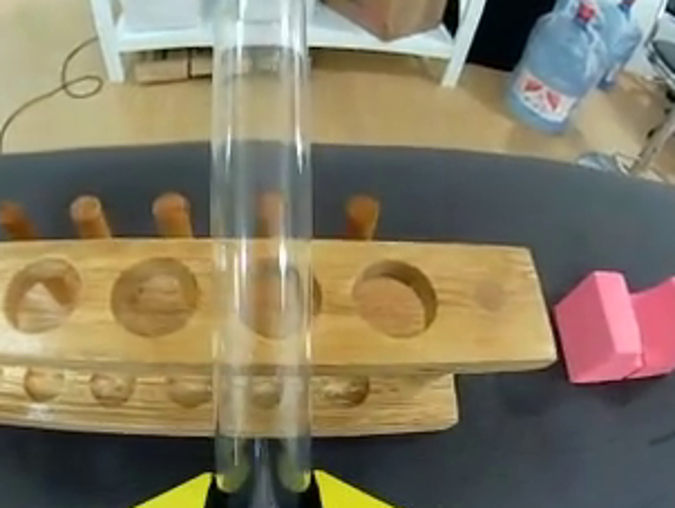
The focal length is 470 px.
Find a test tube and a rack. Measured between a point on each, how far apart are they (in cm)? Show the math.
Test tube: at (264, 283), depth ~ 9.5 cm
Rack: at (119, 41), depth ~ 125.0 cm
Offset in the image plane ~ 95.6 cm
Depth offset = 125.0 - 9.5 = 115.5 cm
Distance = sqrt(offset in the image plane**2 + depth offset**2) = sqrt(95.6**2 + 115.5**2) = 149.9 cm
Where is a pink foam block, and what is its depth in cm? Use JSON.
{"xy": [667, 309], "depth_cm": 18.0}
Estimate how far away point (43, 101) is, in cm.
136.1
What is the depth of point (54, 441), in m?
0.18
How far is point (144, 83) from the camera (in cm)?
138.8
